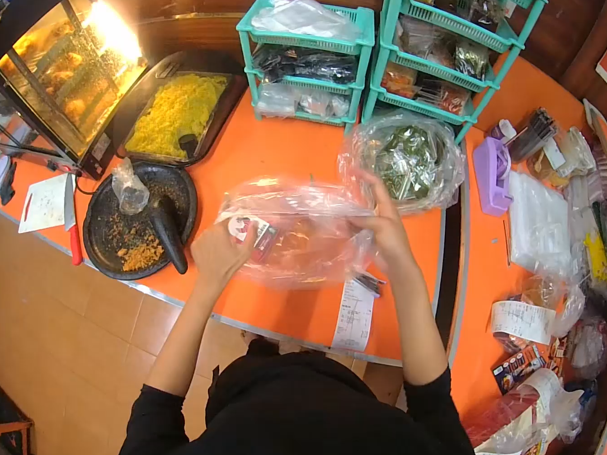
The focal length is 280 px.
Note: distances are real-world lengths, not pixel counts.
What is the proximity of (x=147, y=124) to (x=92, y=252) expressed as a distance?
420mm

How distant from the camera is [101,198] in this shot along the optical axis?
2.050ft

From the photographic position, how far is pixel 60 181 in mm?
696

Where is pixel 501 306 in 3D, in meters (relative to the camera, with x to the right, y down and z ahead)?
(0.468, 0.180, 0.506)

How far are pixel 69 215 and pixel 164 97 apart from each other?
0.506 meters

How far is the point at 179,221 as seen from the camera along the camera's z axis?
2.059 feet

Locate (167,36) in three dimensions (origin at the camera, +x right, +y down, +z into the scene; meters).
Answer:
(-0.442, -0.664, 0.704)

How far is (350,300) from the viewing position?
0.626 m

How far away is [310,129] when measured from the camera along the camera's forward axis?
80.1 cm

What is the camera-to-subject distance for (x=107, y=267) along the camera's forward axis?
1.844 ft

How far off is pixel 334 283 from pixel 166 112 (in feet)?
2.257

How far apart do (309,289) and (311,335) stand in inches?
4.22

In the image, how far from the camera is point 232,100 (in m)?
0.796

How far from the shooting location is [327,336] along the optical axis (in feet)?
1.975

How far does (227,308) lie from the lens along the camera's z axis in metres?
0.604

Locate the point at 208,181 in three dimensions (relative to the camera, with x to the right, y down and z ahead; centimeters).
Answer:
(-26.0, -12.7, 72.8)

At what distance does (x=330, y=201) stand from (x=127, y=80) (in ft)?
2.770
